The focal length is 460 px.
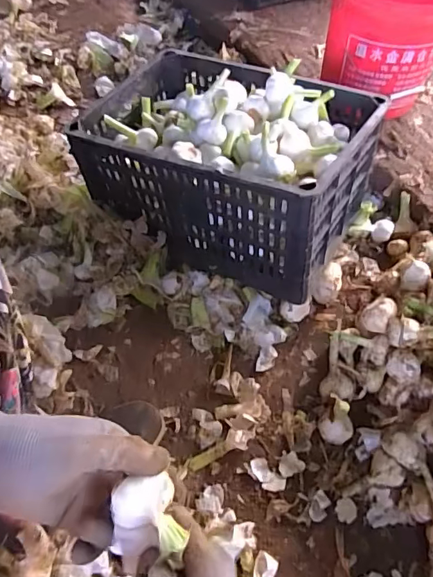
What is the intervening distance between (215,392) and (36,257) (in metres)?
0.411

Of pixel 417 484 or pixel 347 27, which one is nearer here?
pixel 417 484

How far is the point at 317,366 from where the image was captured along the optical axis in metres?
0.808

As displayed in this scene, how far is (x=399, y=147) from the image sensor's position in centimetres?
100.2

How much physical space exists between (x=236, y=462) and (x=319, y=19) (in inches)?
50.79

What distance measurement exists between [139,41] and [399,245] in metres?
0.992

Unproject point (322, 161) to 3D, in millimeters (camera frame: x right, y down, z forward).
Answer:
(172, -207, 756)

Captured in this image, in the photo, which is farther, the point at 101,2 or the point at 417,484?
the point at 101,2

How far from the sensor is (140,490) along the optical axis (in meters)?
0.326

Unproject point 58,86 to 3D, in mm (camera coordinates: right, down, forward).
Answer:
(-423, -542, 1244)

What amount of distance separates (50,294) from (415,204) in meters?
0.730

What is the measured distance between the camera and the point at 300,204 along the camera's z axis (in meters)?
0.637

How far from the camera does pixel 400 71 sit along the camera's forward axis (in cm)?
95.3

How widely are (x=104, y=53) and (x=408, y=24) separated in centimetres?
84.3

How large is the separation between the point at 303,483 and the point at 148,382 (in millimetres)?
291

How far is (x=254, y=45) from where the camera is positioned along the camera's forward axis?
125.8cm

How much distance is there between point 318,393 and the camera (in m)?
0.769

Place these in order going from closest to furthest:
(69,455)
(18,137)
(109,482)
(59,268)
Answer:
(69,455)
(109,482)
(59,268)
(18,137)

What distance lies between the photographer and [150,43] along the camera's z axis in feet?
4.536

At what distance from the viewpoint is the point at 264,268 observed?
80.1 cm

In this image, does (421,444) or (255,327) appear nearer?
(421,444)

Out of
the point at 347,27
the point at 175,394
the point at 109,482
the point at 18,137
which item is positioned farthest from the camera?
the point at 18,137

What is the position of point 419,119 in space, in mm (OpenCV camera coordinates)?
(469, -390, 1073)
